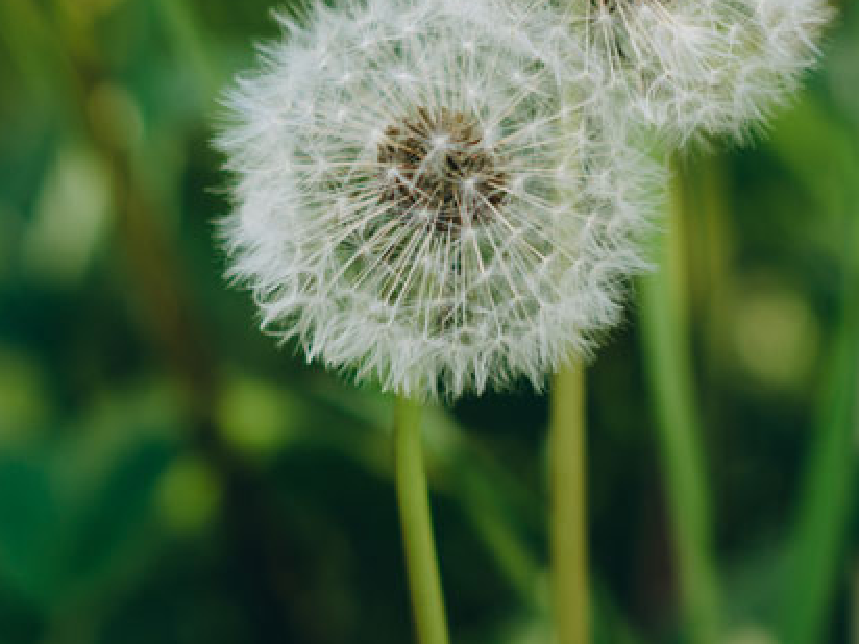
> Figure out whether the white dandelion puff located at (428, 192) or the green stem located at (824, 519) is nearer the camera.
the white dandelion puff
> How distant is the white dandelion puff located at (428, 192) from the green stem located at (824, 519)? Measure in cm.
about 8.0 cm
> Give me the width of the white dandelion puff located at (428, 192), please. Measure in cm.
about 3.9 cm
> Depth of the thin plant stalk located at (680, 438) from the viewer? Measure in cm.
about 24.3 cm
